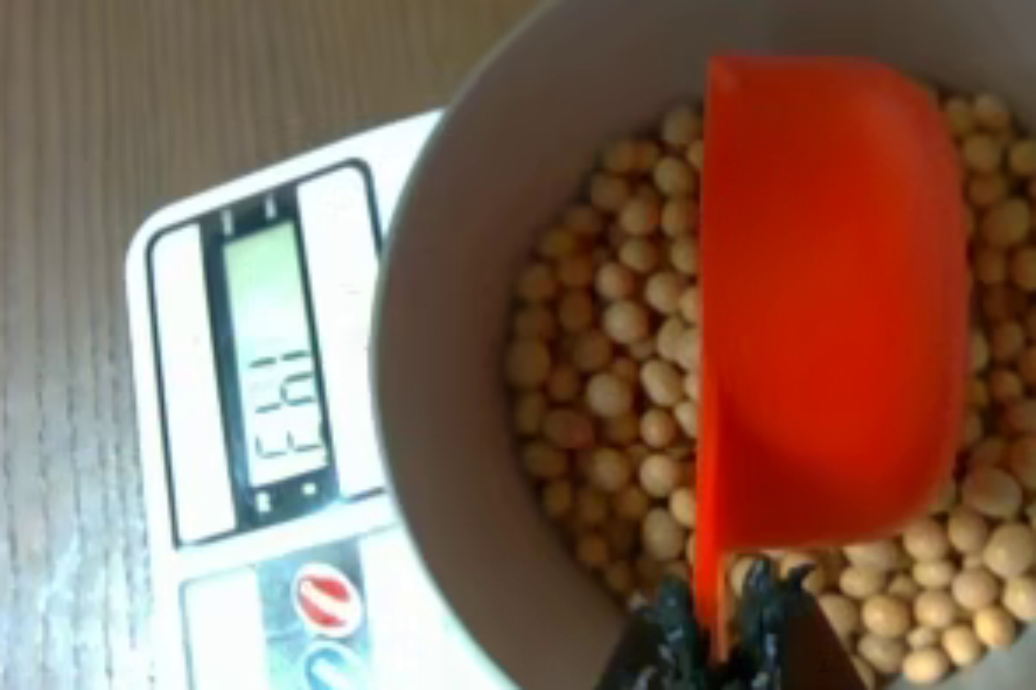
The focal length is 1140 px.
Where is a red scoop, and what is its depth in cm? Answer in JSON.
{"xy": [831, 169], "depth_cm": 12.8}
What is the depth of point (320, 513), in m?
0.215
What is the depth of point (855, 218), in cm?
12.5
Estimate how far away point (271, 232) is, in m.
0.232
